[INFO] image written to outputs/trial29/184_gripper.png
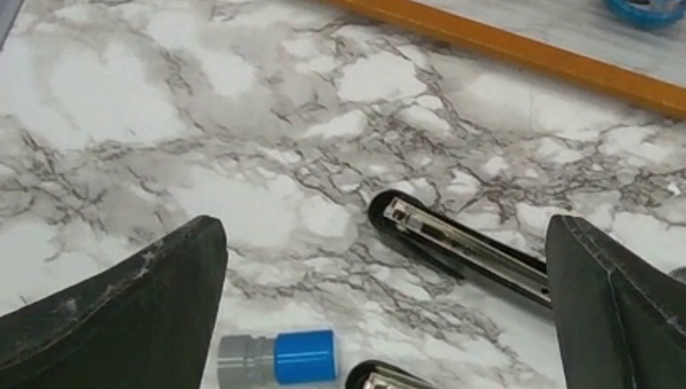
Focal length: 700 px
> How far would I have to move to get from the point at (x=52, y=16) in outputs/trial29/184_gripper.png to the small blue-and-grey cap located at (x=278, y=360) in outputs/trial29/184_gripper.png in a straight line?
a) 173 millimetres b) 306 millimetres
b
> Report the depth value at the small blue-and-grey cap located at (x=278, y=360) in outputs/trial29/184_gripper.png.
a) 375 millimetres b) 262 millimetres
a
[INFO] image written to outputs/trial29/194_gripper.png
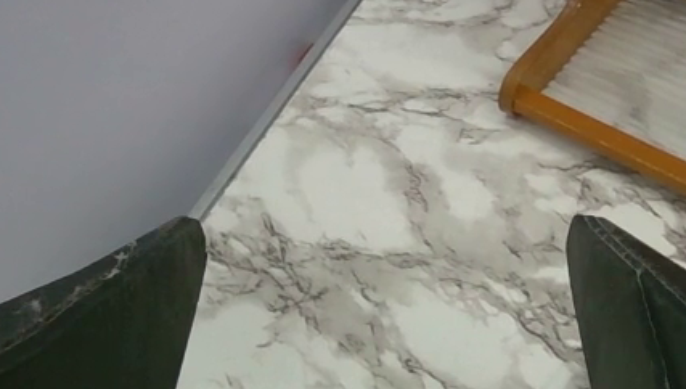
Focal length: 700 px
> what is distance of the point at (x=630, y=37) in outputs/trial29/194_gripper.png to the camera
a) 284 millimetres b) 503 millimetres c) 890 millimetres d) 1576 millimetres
b
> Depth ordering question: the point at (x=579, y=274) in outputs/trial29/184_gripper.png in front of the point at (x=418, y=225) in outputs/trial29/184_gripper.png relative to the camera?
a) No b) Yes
b
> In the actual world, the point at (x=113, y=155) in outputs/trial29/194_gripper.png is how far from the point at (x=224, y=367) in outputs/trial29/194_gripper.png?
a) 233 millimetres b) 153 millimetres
b
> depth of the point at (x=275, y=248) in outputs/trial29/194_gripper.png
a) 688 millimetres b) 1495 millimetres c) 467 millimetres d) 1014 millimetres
c
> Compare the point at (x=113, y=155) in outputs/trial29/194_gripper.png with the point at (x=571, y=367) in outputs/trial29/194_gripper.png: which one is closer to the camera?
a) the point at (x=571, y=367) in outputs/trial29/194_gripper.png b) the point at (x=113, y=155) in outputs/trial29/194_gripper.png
a
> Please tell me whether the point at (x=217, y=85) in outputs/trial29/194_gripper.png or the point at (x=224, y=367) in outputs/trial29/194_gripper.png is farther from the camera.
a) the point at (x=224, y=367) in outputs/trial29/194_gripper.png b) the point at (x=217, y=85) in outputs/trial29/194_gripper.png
b
